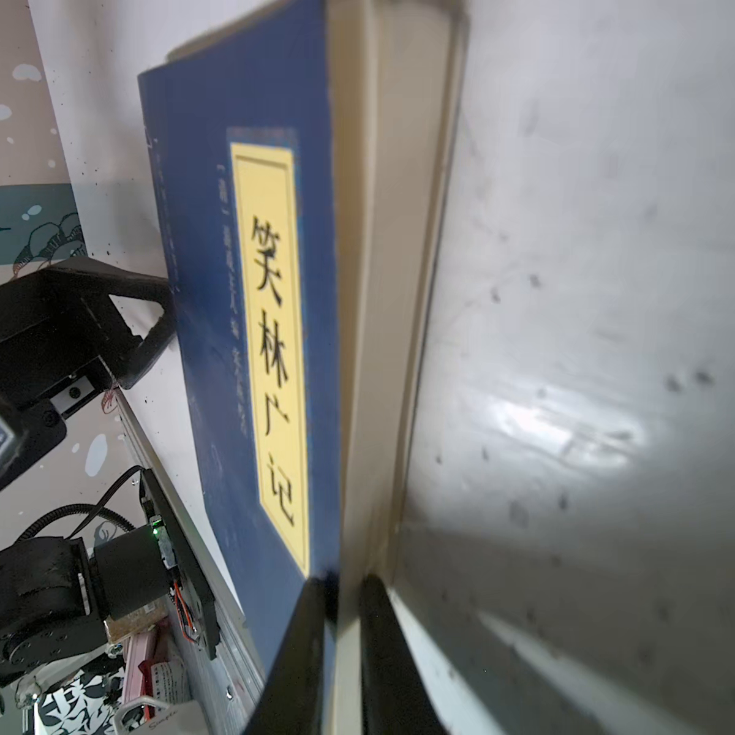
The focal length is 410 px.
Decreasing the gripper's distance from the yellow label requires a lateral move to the left.
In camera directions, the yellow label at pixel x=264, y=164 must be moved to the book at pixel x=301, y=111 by 0.8 cm to the right, 0.1 cm up and 1.4 cm back.
